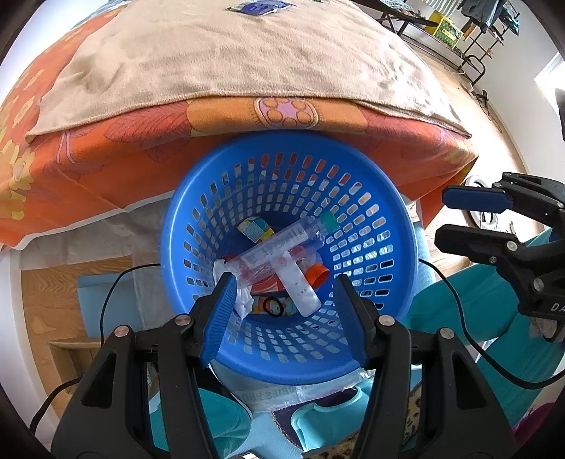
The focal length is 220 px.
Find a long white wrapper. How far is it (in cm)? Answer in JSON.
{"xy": [298, 286], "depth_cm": 35.4}
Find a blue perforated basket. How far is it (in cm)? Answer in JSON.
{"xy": [399, 254], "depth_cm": 21.8}
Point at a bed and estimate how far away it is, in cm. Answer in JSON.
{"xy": [105, 155], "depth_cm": 13.1}
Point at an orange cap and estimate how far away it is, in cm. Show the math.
Position in the image: (317, 275)
Endpoints: (308, 282), (326, 267)
Size in the image = √((326 - 308)² + (282 - 267)²) = 23 px
True size ≈ 4.0 cm
Depth = focal length × true size / size in the image = 220 × 4.0 / 23 = 38.3 cm
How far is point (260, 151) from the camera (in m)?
0.23
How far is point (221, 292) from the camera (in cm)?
9.7
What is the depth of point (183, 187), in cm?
17.7
